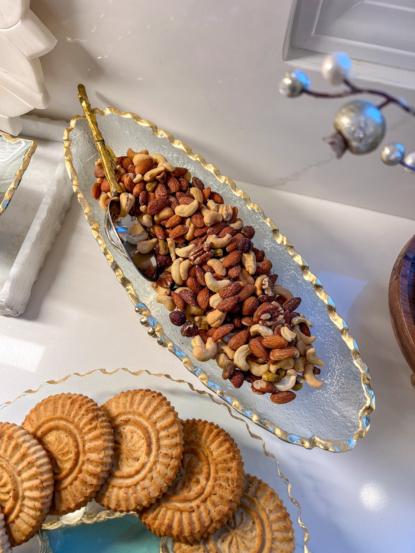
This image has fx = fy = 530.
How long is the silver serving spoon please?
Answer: The object referred to as the silver serving spoon is roughly 172 mm long.
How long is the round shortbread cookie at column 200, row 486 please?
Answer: The object referred to as the round shortbread cookie at column 200, row 486 is roughly 85 mm long.
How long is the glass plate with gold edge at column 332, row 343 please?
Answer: The object referred to as the glass plate with gold edge at column 332, row 343 is roughly 361 mm long.
